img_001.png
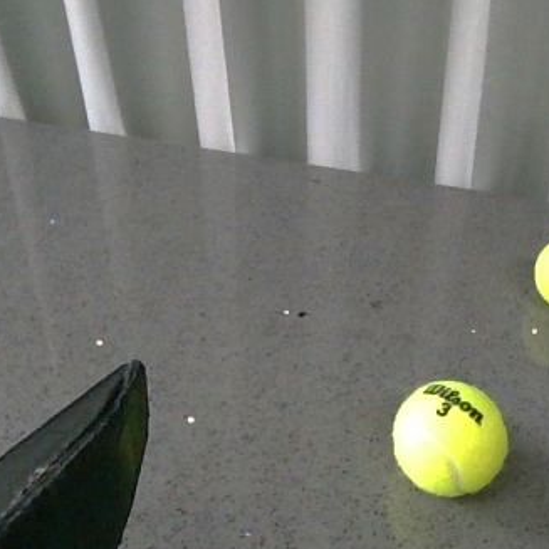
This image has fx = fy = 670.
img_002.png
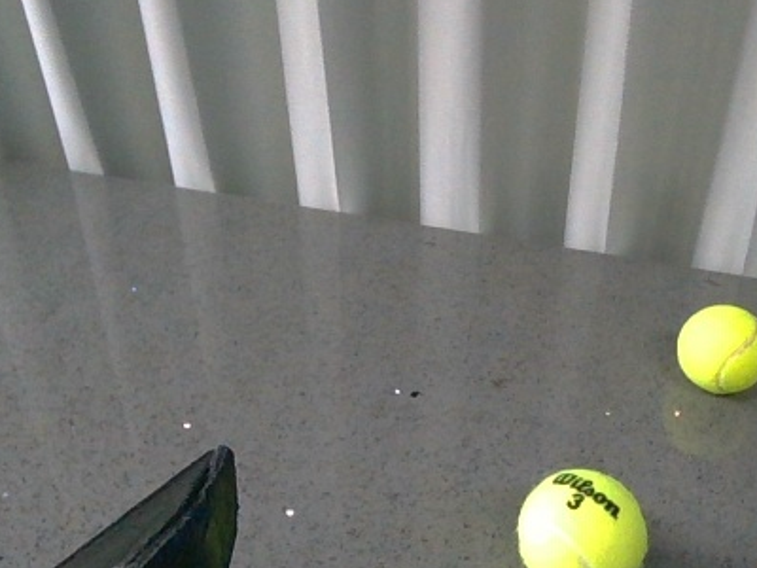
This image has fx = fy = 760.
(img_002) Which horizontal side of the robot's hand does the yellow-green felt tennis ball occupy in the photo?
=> Right
